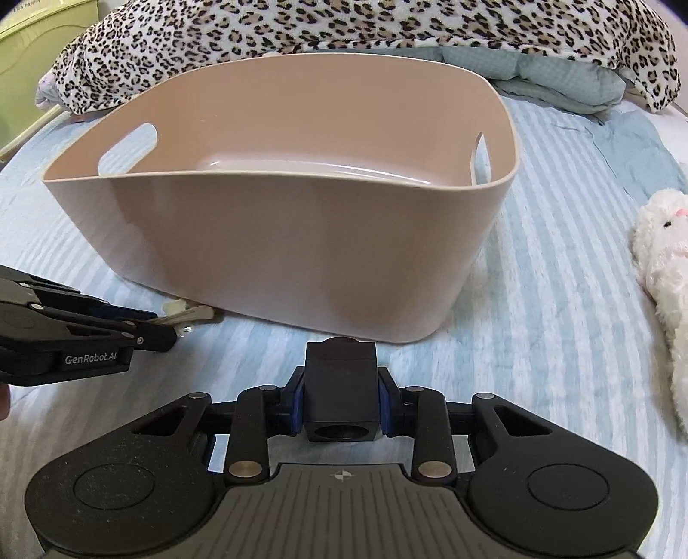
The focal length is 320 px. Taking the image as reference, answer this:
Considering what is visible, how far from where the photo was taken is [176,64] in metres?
0.429

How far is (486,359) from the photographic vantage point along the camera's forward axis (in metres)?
0.169

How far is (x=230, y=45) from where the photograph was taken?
0.403 m

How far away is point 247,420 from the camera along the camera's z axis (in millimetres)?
77

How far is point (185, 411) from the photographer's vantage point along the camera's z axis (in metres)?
0.079

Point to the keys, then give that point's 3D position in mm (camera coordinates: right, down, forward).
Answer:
(188, 316), at (-98, 9, 189)

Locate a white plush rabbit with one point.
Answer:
(666, 267)

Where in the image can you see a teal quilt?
[559,72]

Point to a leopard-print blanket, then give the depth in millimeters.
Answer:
(344, 26), 367 millimeters

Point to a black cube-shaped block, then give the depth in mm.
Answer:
(339, 387), 119 mm

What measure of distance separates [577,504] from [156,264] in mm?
206

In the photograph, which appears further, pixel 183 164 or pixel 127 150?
pixel 127 150

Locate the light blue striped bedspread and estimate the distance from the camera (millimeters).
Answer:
(537,257), 208 millimeters

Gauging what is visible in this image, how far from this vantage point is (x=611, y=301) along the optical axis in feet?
0.593

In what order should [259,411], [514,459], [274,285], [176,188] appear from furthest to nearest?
[274,285]
[176,188]
[259,411]
[514,459]

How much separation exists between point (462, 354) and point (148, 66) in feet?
2.406

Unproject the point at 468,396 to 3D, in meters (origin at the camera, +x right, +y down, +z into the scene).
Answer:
(0.068, 0.051, 0.158)

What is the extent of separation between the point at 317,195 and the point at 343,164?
21.6cm

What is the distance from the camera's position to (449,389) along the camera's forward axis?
16.1cm

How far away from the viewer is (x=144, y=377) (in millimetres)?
175

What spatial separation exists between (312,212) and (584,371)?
0.185 meters

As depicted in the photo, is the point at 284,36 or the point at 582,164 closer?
the point at 582,164

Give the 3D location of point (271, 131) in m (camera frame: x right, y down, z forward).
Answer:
(-0.070, -0.168, 0.281)
